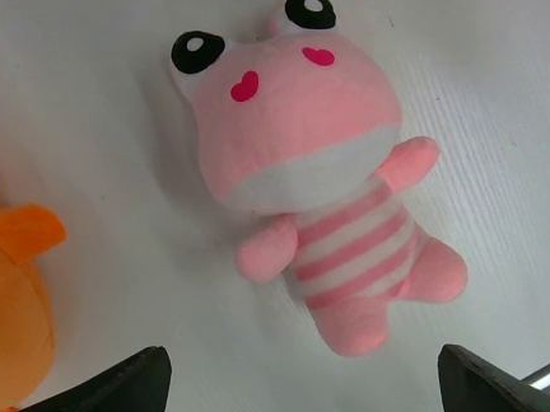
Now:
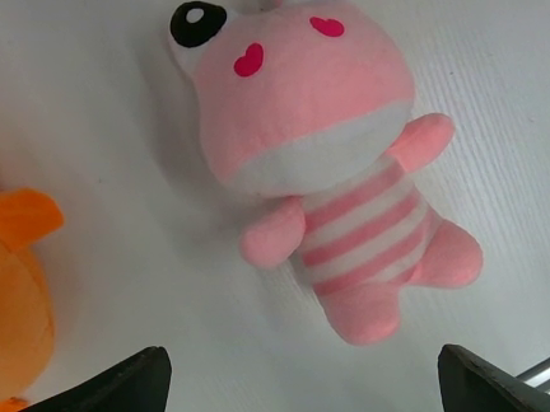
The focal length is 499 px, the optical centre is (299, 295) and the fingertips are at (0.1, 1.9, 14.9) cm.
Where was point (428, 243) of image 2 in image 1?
[415, 259]
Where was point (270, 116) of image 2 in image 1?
[264, 138]
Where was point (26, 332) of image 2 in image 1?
[27, 342]
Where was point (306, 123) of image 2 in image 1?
[298, 146]
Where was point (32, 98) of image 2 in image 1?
[39, 119]
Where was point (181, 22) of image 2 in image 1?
[182, 50]
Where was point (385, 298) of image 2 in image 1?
[374, 311]
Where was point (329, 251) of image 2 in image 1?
[320, 266]
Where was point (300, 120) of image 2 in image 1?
[292, 142]
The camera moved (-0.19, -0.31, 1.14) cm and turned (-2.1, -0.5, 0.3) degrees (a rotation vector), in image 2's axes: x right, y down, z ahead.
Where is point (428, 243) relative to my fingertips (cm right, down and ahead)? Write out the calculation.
Same point in image 1: (415, 259)
Lens distortion: small
Without the rotation = (415, 259) rotated by (2.1, 0.5, -0.3) degrees = (420, 240)
Parallax in x = 420 - 428 = -8 px, too small to triangulate
Depth ≈ 27.7 cm
Right of the camera = (x - centre x) * depth / focal length = (428 - 299) * 27.7 / 499 = 7.2 cm
Down from the camera = (y - centre y) * depth / focal length = (243 - 295) * 27.7 / 499 = -2.9 cm
From the fingertips = (right, down, depth) - fingertips = (7.2, -2.9, 27.7) - (0.1, 1.9, 14.9) = (7.1, -4.8, 12.8) cm
Is that point where the fingertips would close? no
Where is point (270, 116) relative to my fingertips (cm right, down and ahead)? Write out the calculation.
Same point in image 1: (264, 138)
Lens distortion: small
Without the rotation = (264, 138) rotated by (2.1, 0.5, -0.3) degrees = (267, 118)
Parallax in x = 267 - 270 = -3 px, too small to triangulate
Depth ≈ 22.1 cm
Right of the camera = (x - centre x) * depth / focal length = (270 - 299) * 22.1 / 499 = -1.3 cm
Down from the camera = (y - centre y) * depth / focal length = (116 - 295) * 22.1 / 499 = -7.9 cm
From the fingertips = (right, down, depth) - fingertips = (-1.3, -7.9, 22.1) - (0.1, 1.9, 14.9) = (-1.4, -9.8, 7.2) cm
Is that point where the fingertips would close? no
